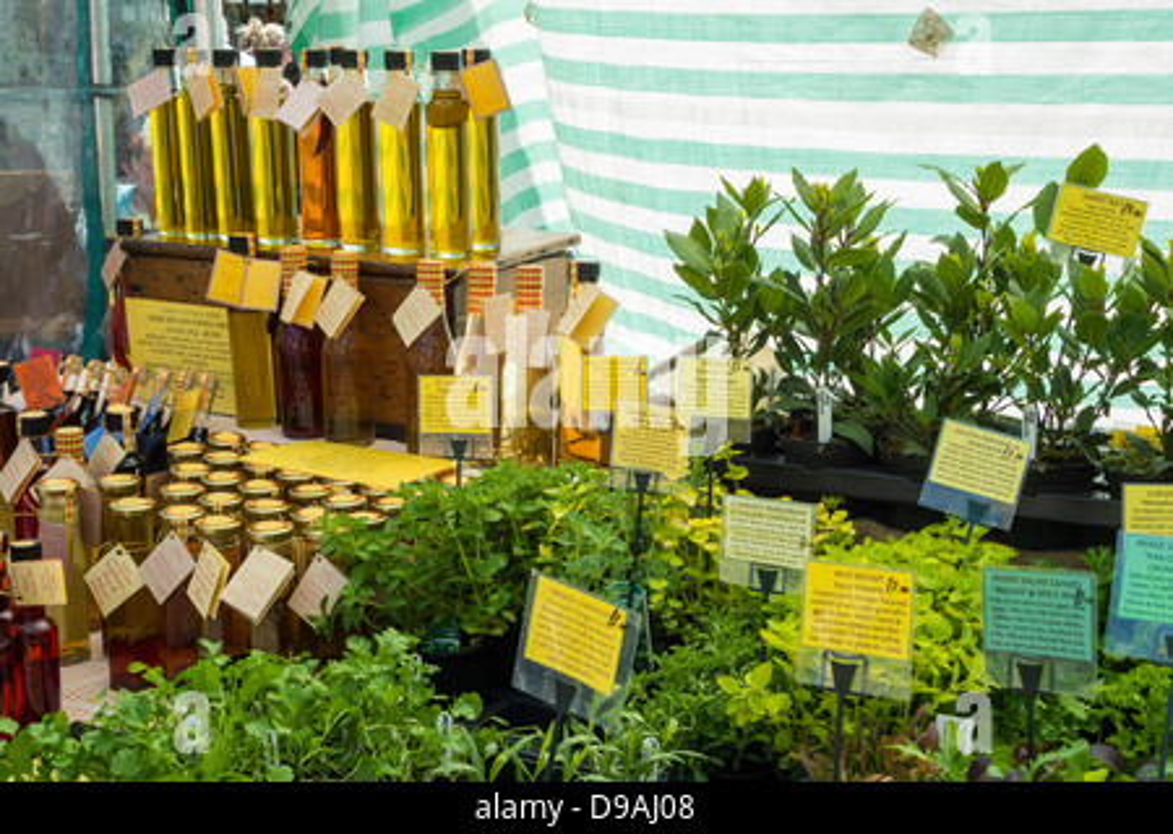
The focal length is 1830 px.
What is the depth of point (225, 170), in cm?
238.8
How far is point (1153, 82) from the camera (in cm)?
250.4
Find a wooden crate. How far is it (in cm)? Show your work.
Location: (379, 298)
Edges: (129, 287), (561, 308)
Size in the image = √((561 - 129)² + (308 - 287)²) = 433 px
Physical size ≈ 55.6 cm
Depth = focal length × physical size / size in the image = 1830 × 55.6 / 433 = 235.0 cm
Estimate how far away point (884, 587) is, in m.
1.508
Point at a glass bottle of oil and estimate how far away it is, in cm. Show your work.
Location: (483, 175)
Edges: (478, 50), (486, 256)
Size in the image = √((486 - 478)² + (256 - 50)²) = 206 px
Physical size ≈ 25.6 cm
Depth = focal length × physical size / size in the image = 1830 × 25.6 / 206 = 227.4 cm
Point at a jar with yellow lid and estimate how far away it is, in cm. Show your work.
Location: (139, 605)
Edges: (131, 686), (136, 499)
Size in the image = √((136 - 131)² + (686 - 499)²) = 187 px
Physical size ≈ 19.4 cm
Depth = focal length × physical size / size in the image = 1830 × 19.4 / 187 = 189.9 cm
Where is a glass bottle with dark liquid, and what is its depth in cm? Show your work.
Location: (319, 165)
Edges: (314, 50), (319, 246)
Size in the image = √((319 - 314)² + (246 - 50)²) = 196 px
Physical size ≈ 25.0 cm
Depth = focal length × physical size / size in the image = 1830 × 25.0 / 196 = 233.4 cm
